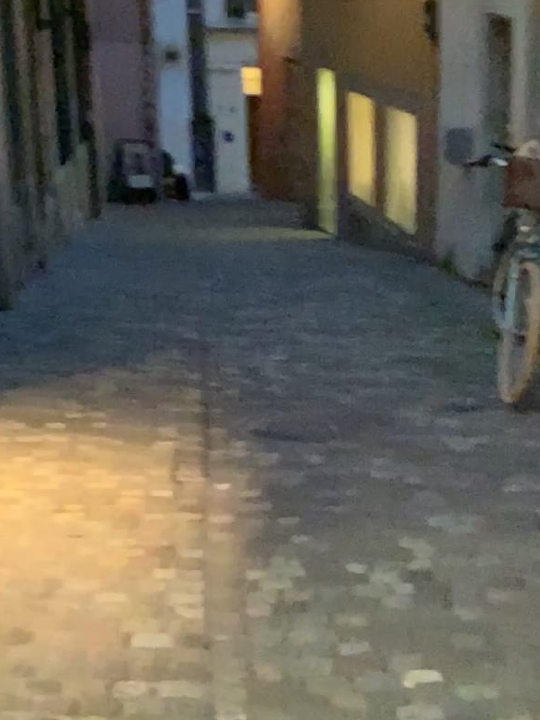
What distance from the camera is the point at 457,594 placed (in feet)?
12.9

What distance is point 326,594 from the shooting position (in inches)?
156

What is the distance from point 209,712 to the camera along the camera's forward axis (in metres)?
3.23

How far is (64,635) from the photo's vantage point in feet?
12.1

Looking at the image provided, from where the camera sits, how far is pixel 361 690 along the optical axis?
332 cm
